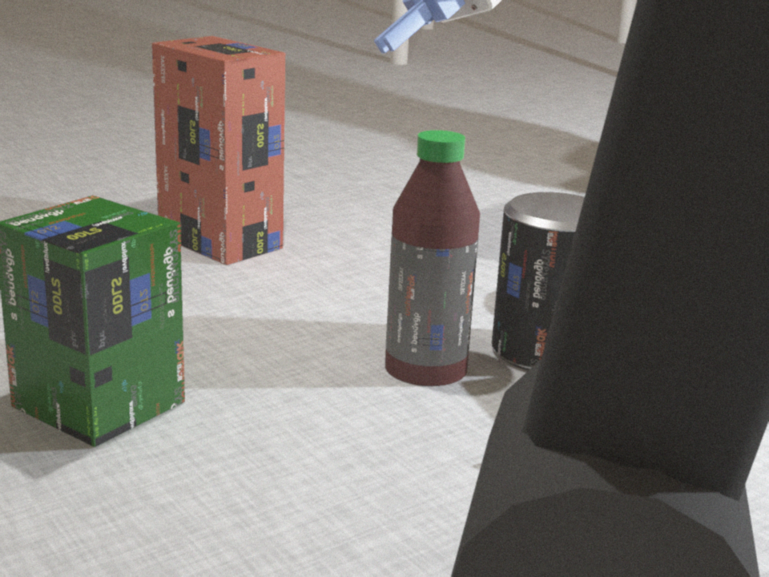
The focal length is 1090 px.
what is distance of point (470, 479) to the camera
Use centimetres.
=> 62.0 centimetres
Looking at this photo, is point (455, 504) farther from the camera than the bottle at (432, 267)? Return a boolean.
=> False
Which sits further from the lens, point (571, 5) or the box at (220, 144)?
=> Point (571, 5)
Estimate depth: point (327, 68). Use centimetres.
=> 171.0 centimetres
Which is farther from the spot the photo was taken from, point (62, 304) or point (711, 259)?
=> Point (62, 304)
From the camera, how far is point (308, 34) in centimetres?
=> 199.3 centimetres
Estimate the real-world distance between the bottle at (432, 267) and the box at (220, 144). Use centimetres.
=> 26.4 centimetres
